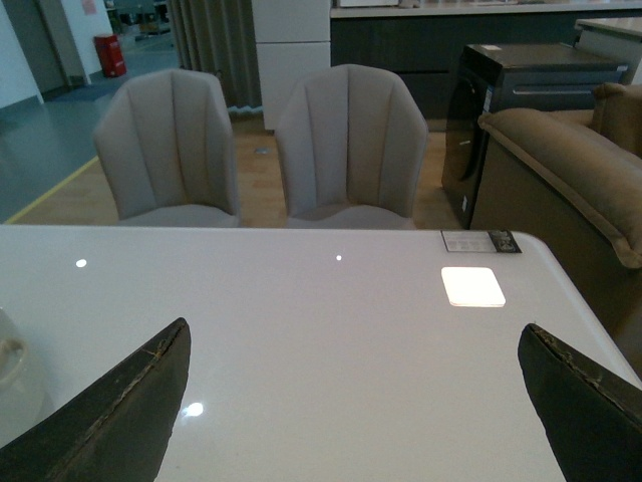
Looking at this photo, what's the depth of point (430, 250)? 0.764 metres
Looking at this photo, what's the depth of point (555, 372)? 0.086 metres
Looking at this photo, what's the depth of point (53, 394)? 0.488 metres
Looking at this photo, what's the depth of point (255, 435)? 0.444 metres
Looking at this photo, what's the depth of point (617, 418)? 0.071 metres
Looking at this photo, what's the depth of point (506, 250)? 0.762 metres
